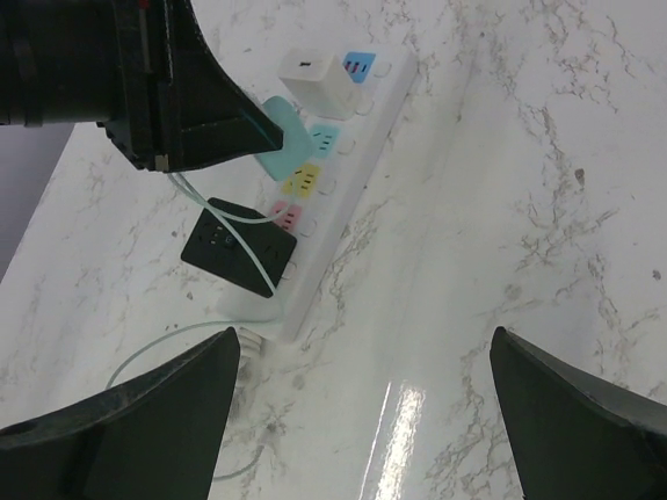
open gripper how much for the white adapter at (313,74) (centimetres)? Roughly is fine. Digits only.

8

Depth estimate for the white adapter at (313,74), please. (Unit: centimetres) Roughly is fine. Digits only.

38

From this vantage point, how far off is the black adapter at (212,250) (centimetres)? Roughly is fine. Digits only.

36

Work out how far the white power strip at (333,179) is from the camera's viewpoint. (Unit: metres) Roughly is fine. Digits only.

0.41

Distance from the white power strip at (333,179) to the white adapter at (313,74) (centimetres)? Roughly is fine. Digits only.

9

